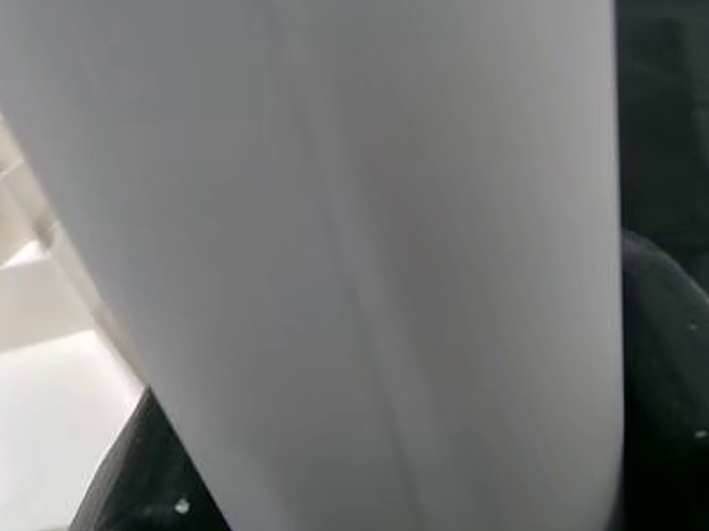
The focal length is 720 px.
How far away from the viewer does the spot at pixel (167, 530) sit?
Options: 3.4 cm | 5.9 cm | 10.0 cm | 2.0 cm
5.9 cm
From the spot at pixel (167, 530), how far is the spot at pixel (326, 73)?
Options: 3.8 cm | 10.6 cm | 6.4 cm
3.8 cm
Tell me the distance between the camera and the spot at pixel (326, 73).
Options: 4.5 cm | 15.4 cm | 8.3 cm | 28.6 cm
4.5 cm
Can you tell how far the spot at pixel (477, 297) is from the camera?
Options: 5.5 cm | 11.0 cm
5.5 cm
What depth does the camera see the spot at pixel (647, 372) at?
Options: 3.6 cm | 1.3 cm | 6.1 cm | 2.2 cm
6.1 cm
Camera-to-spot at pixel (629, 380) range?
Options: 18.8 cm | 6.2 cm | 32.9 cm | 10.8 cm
6.2 cm
